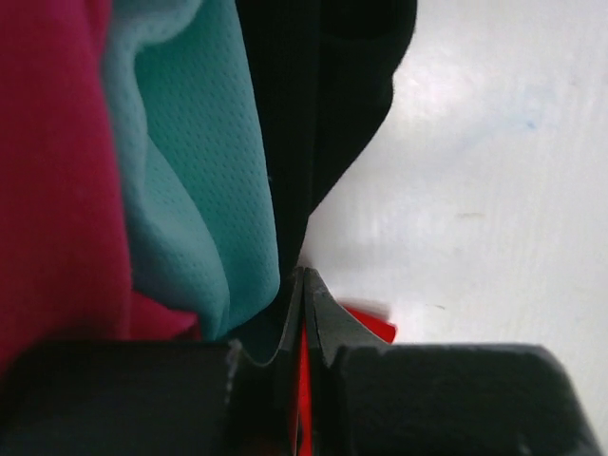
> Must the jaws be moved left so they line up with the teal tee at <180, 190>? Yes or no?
Yes
